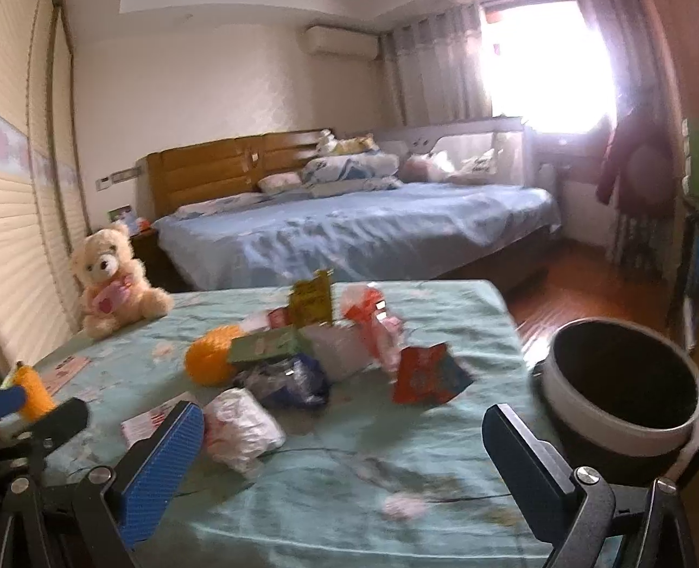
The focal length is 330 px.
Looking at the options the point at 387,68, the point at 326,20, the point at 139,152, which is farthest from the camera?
the point at 387,68

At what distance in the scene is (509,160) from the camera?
1.836 meters

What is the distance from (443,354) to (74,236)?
6.868 ft

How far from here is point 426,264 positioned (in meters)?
1.017

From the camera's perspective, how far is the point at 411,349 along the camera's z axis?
32.0cm

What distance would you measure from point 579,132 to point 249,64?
284.1 centimetres

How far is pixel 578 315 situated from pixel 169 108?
3125 millimetres

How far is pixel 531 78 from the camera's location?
212.3cm

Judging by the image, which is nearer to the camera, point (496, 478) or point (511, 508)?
point (511, 508)

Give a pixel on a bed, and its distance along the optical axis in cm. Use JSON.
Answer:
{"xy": [350, 228], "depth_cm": 89.5}

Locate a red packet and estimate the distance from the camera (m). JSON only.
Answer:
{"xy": [426, 375], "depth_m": 0.308}

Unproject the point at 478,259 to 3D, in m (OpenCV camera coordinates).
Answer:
(0.495, -0.101, 1.221)

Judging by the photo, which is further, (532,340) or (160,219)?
(160,219)

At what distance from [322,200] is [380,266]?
106.9 cm

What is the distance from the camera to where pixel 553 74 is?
193.9 cm

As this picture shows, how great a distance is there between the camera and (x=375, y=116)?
11.242 ft

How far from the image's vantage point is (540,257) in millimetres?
1674

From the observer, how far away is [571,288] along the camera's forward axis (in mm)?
1608

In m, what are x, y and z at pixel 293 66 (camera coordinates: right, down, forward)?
(-0.527, -2.138, 2.736)
